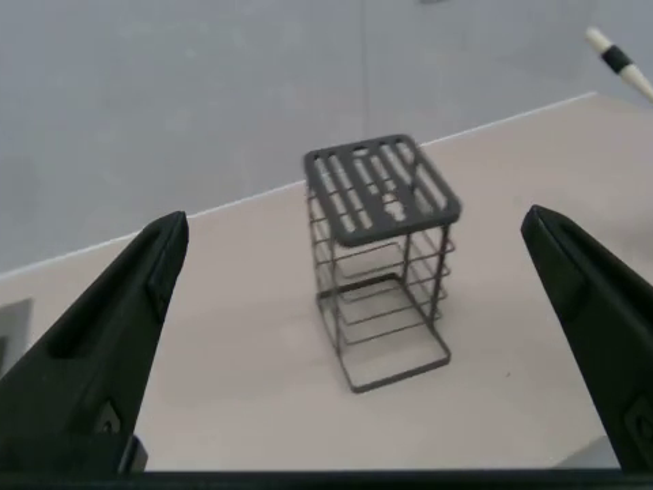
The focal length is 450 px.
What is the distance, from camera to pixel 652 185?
0.780 m

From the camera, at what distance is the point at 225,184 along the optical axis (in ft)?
2.607

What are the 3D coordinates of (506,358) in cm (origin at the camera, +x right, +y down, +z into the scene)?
(20.4, 12.9, 50.3)

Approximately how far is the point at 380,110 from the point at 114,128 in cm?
47.3

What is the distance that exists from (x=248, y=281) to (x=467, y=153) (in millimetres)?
533

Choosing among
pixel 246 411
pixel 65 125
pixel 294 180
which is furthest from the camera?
pixel 294 180

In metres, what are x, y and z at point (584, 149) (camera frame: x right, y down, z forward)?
(0.514, -0.191, 0.890)

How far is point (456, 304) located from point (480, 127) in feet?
1.921

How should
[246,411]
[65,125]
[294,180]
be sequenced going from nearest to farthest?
[246,411], [65,125], [294,180]

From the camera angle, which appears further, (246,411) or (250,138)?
(250,138)

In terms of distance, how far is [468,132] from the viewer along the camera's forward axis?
0.995 metres

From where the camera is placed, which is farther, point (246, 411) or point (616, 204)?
point (616, 204)

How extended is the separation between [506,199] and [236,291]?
0.483 m

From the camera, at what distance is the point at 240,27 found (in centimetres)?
68.0

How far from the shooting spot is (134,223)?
2.455 ft

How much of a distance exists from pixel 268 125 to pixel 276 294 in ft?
1.068

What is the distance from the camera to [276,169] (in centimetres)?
82.9

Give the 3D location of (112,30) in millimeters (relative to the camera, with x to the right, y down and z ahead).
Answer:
(-291, -291, 608)

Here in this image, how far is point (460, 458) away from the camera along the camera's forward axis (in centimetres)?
41.7

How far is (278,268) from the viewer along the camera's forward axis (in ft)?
2.150

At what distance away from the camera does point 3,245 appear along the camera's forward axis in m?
0.673

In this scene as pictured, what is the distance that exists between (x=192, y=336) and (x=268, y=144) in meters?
0.383

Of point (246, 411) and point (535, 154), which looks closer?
point (246, 411)
